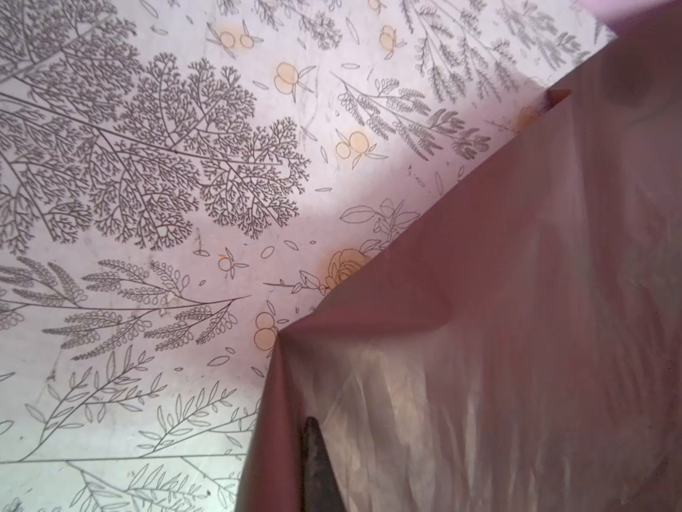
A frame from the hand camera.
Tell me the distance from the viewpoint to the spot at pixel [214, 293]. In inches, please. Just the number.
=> 4.7
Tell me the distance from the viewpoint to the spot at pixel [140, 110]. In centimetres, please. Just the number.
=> 11.2
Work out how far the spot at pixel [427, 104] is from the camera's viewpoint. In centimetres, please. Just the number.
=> 18.2
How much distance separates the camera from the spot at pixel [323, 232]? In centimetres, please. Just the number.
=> 14.5
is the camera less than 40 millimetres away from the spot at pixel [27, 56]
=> no
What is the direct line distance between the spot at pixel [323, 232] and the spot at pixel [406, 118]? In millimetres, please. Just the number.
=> 83
